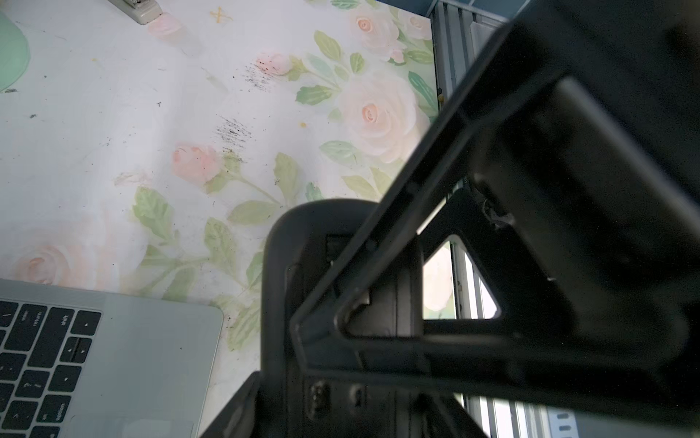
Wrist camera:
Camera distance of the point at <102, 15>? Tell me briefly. About 26.6 cm.
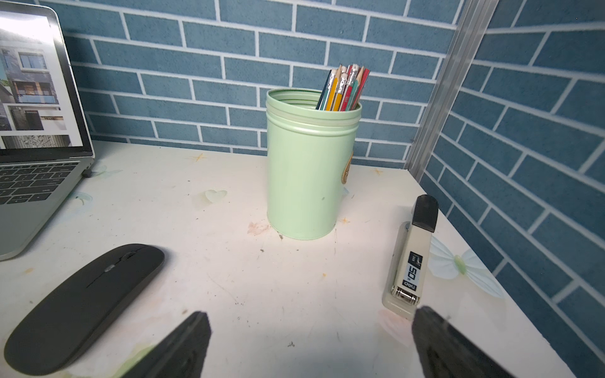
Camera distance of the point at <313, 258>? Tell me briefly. About 26.4 cm.
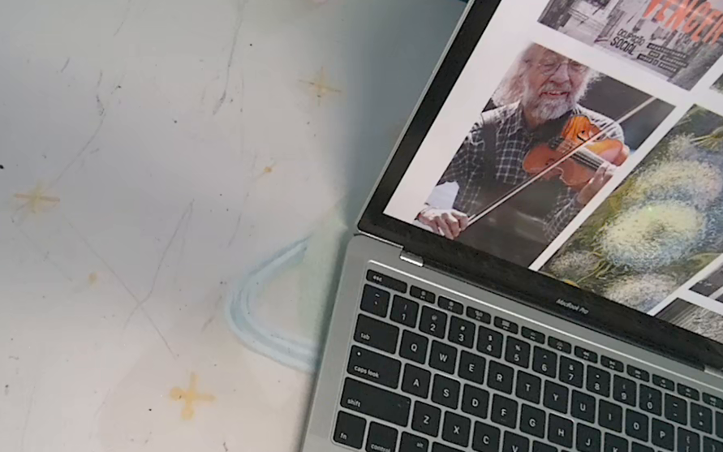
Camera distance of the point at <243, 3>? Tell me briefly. About 39.9 cm.
